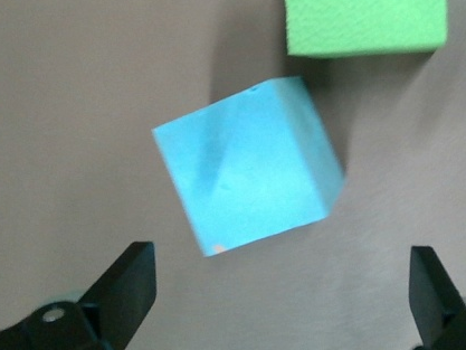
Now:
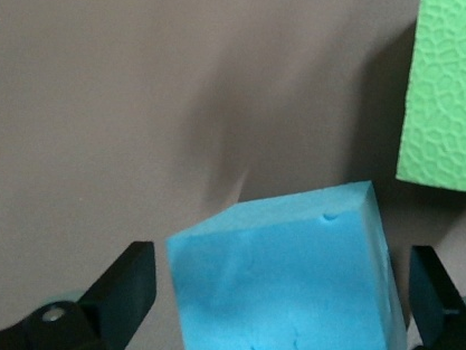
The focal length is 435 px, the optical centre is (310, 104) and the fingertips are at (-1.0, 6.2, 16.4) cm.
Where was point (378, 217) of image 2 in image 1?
[306, 100]
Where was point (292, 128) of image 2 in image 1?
[236, 50]
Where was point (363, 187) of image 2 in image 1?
[290, 77]
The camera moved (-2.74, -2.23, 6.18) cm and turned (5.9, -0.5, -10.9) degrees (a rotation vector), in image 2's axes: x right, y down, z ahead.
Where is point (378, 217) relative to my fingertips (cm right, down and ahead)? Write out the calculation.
Match in image 1: (306, 100)
Lens distortion: small
With the camera's turn undone = (306, 100) rotated by (-5.9, 0.5, 10.9) degrees = (306, 144)
Shift in y = 144 - 217 = -73 px
Pixels from centre = 144 - 104 = 40 px
Depth = (focal length × move down - pixels from centre × move ahead) / shift = (435 × (-2.23) - 40 × 6.18) / (-73) = (-970.05 - 247.2) / (-73) = -1217.25 / (-73) = 16.7 cm
Right of the camera = (x - centre x) × depth / focal length = (378 - 310) × 16.7 / 435 = 2.6 cm
Down from the camera = (y - centre y) × depth / focal length = (217 - 104) × 16.7 / 435 = 4.3 cm
Offset = (right, down, depth) - fingertips = (2.6, 4.3, 16.7) - (-1.0, 6.2, 16.4) = (3.6, -1.9, 0.3) cm
Would closing now pinch that exact spot? maybe
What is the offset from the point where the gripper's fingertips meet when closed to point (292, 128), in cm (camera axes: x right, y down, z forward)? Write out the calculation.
Match in image 1: (236, 50)
Lens distortion: small
With the camera's turn undone = (236, 50) rotated by (-5.9, 0.5, 10.9) degrees = (248, 82)
Shift in y = 82 - 128 = -46 px
Pixels from centre = 82 - 104 = -22 px
Depth = (focal length × move down - pixels from centre × move ahead) / shift = (435 × (-2.23) - (-22) × 6.18) / (-46) = (-970.05 - (-135.96)) / (-46) = -834.09 / (-46) = 18.1 cm
Right of the camera = (x - centre x) × depth / focal length = (292 - 310) × 18.1 / 435 = -0.7 cm
Down from the camera = (y - centre y) × depth / focal length = (128 - 104) × 18.1 / 435 = 1.0 cm
Offset = (right, down, depth) - fingertips = (-0.7, 1.0, 18.1) - (-1.0, 6.2, 16.4) = (0.3, -5.2, 1.7) cm
Would closing now pinch that exact spot? no
